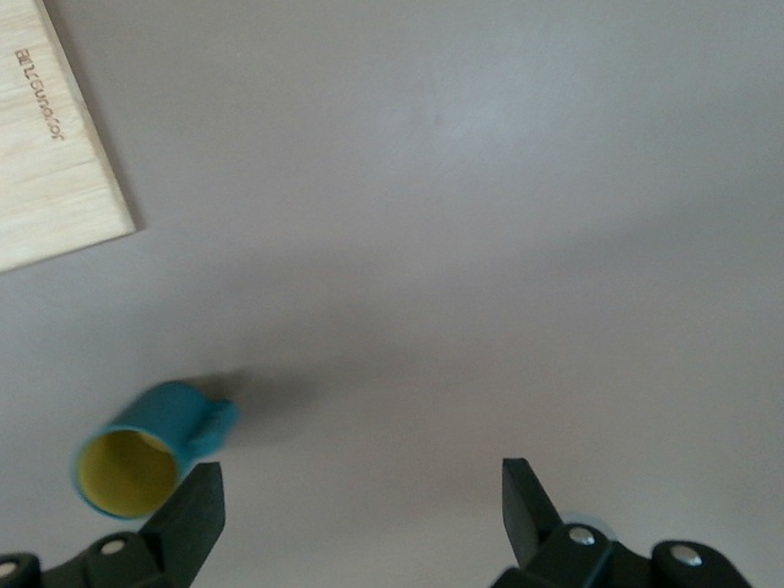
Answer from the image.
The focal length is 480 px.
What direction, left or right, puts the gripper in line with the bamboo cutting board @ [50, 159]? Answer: left
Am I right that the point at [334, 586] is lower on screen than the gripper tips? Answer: yes
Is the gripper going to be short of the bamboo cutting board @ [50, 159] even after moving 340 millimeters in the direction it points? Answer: no
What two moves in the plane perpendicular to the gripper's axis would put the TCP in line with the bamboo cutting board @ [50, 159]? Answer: left: 269 millimeters; up: 145 millimeters
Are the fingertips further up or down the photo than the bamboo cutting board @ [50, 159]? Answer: down
